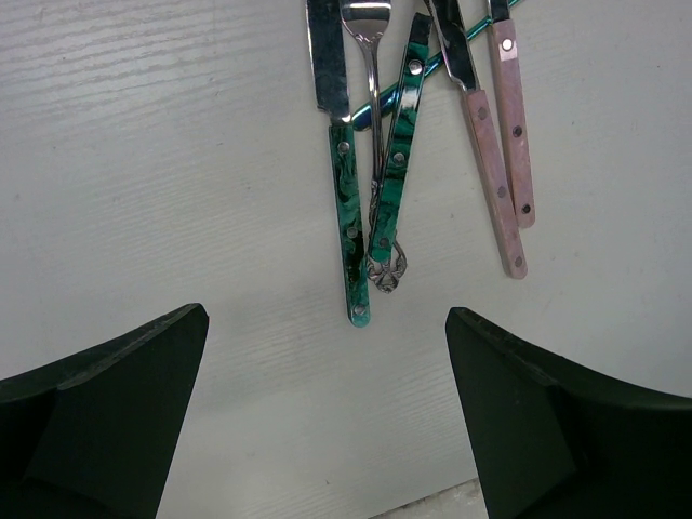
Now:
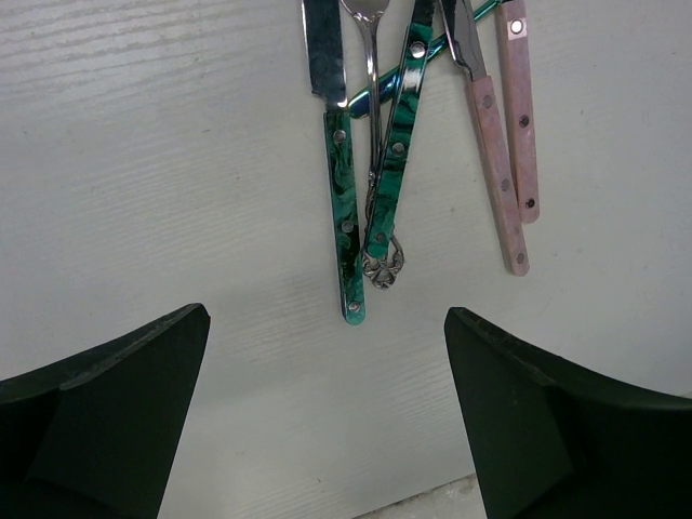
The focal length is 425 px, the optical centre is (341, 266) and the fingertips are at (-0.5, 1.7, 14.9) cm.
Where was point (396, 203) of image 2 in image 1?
[397, 210]
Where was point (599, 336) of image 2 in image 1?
[599, 338]
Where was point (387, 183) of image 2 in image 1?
[389, 190]
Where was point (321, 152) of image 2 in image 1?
[327, 162]
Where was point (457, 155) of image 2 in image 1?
[455, 164]
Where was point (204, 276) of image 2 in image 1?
[217, 280]
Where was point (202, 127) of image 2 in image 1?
[216, 140]
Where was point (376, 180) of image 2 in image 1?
[379, 188]
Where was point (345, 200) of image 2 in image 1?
[349, 207]
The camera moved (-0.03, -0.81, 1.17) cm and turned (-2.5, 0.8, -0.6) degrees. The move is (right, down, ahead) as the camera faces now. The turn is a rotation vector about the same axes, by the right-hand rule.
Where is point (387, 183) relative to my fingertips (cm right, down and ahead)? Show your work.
Match in image 1: (389, 190)
Lens distortion: small, but the parallax is too slight for a reliable depth
Depth by eye ≈ 21.5 cm
Right of the camera = (x - centre x) * depth / focal length = (387 - 341) * 21.5 / 425 = 2.3 cm
Down from the camera = (y - centre y) * depth / focal length = (183 - 266) * 21.5 / 425 = -4.2 cm
Offset = (right, down, depth) - fingertips = (2.3, -4.2, 21.5) - (-0.5, 1.7, 14.9) = (2.8, -5.9, 6.6) cm
Between the fingers? no
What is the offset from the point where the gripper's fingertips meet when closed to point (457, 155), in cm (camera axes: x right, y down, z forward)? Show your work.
Match in image 1: (455, 164)
Lens distortion: small
Without the rotation = (455, 164) rotated by (2.5, -0.8, 0.6) degrees = (451, 146)
Shift in y = 146 - 155 = -9 px, too small to triangulate
Depth by eye ≈ 23.0 cm
Right of the camera = (x - centre x) * depth / focal length = (457 - 341) * 23.0 / 425 = 6.3 cm
Down from the camera = (y - centre y) * depth / focal length = (155 - 266) * 23.0 / 425 = -6.0 cm
Offset = (right, down, depth) - fingertips = (6.3, -6.0, 23.0) - (-0.5, 1.7, 14.9) = (6.8, -7.7, 8.1) cm
Between the fingers? no
